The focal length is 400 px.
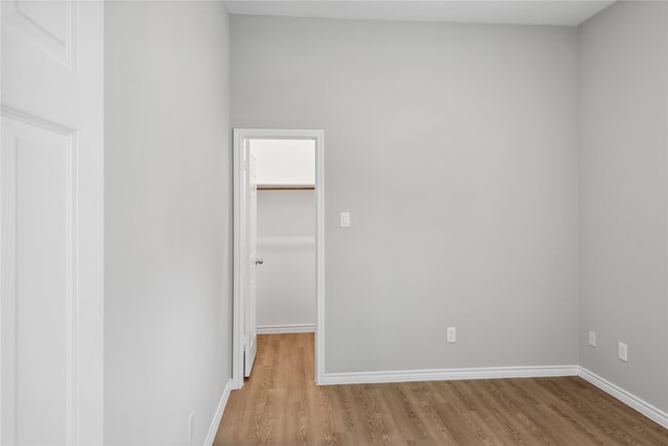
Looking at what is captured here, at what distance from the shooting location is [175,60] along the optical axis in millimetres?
1695

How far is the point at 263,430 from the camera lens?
250cm

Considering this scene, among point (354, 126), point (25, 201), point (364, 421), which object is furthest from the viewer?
point (354, 126)

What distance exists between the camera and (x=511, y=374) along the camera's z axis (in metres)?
3.37

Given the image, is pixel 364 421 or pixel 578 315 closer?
pixel 364 421

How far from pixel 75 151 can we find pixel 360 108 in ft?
8.92

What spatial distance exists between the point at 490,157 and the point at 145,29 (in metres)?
2.78

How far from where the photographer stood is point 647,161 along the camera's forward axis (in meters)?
2.73

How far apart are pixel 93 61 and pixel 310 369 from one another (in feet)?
10.4

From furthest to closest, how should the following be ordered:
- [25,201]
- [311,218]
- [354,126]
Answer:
[311,218]
[354,126]
[25,201]

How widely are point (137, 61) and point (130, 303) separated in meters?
0.75

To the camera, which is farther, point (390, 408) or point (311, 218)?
point (311, 218)

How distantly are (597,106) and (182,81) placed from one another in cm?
309

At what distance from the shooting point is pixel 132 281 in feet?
4.00

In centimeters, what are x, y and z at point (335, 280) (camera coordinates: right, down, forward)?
(1, 46, 324)

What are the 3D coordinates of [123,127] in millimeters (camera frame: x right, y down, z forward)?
(-607, -274, 1168)

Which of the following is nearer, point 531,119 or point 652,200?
point 652,200

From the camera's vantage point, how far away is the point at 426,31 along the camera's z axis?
3312 mm

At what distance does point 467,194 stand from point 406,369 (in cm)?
151

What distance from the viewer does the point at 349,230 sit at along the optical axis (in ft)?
10.7

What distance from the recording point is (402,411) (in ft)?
9.09

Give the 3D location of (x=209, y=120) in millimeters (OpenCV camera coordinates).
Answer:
(-745, -611, 2414)

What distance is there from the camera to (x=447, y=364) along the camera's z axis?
11.0 feet
